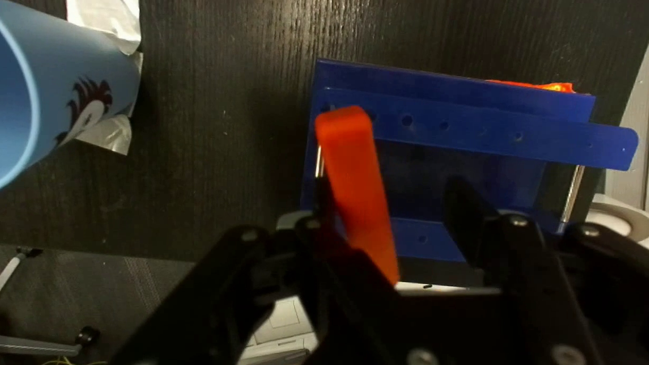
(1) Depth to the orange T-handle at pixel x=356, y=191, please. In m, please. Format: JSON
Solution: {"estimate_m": 0.148}
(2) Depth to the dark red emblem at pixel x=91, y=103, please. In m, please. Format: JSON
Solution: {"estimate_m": 0.221}
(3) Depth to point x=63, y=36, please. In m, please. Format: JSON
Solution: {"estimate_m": 0.193}
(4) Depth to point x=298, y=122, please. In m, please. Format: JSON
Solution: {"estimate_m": 0.313}
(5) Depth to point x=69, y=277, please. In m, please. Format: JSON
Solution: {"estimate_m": 1.345}
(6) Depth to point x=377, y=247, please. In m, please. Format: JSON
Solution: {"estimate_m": 0.157}
